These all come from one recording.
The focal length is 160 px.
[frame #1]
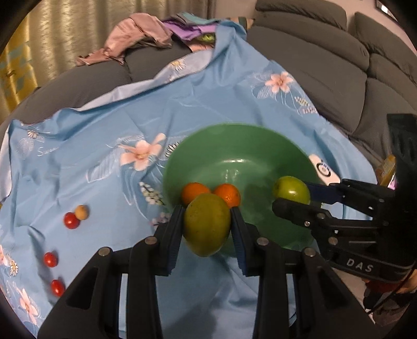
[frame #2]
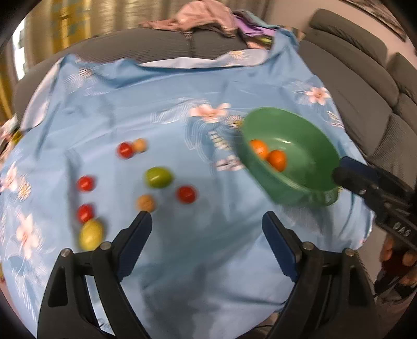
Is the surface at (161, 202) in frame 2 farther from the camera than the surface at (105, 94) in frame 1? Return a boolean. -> false
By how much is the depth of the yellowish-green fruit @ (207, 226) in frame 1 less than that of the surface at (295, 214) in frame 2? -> 14.0 centimetres
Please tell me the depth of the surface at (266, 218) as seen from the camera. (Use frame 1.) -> 22.4 centimetres
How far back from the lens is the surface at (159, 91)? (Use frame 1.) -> 49.2 centimetres
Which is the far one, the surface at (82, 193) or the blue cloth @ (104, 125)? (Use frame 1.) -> the blue cloth @ (104, 125)
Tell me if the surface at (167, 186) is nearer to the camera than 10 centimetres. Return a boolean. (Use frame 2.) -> false
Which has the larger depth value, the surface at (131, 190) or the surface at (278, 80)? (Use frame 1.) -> the surface at (278, 80)
